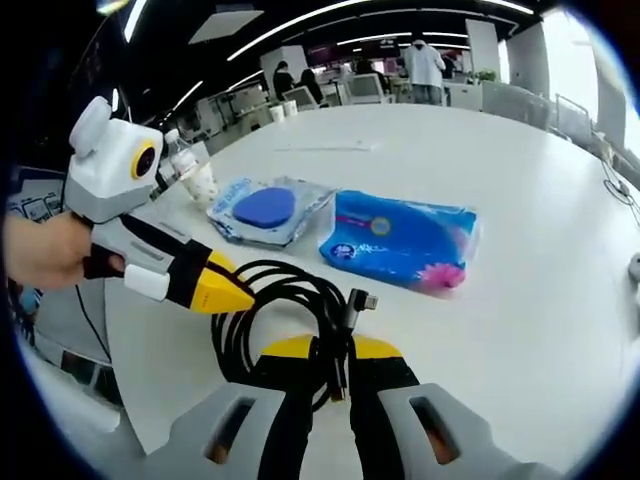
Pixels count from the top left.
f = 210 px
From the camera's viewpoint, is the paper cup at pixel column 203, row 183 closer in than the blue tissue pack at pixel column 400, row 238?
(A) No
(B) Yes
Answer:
A
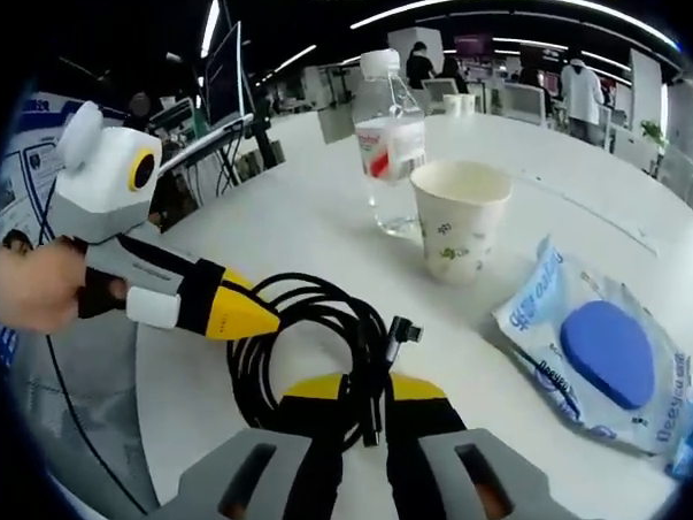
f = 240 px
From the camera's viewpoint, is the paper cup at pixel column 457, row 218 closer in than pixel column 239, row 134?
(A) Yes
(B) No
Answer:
A
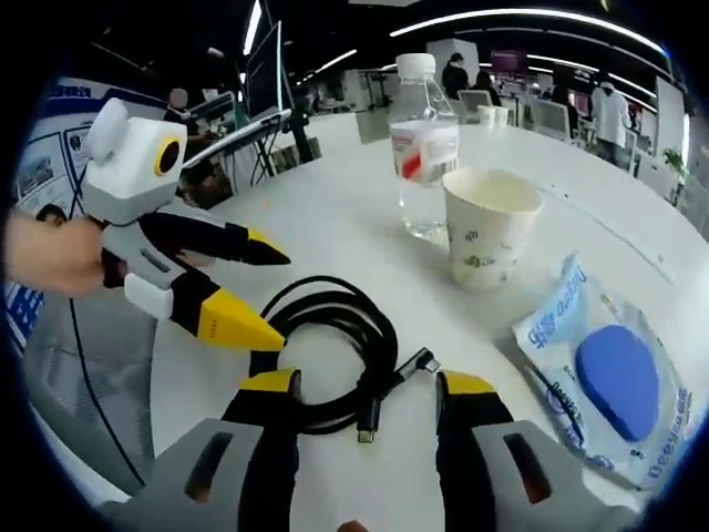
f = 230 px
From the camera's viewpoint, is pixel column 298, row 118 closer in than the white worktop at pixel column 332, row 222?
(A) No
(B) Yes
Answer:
A
